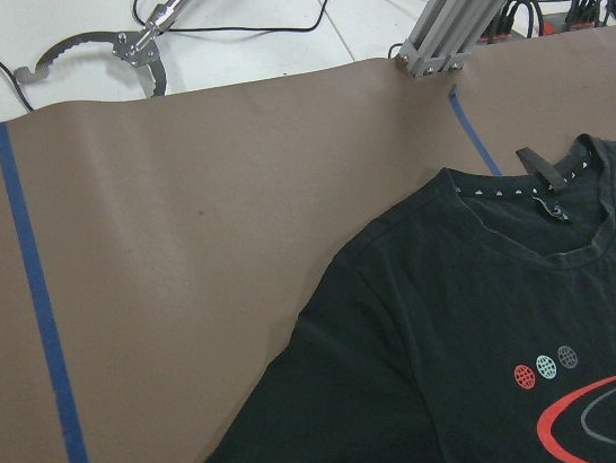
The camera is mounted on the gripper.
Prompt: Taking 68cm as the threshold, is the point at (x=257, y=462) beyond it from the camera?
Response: No.

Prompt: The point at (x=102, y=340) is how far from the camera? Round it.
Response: 33cm.

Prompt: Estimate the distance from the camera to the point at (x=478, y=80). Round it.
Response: 55cm.

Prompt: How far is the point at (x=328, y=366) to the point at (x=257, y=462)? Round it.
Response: 8cm.

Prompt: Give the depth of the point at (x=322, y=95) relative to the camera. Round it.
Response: 49cm.

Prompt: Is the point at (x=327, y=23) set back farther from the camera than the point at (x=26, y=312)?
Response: Yes.

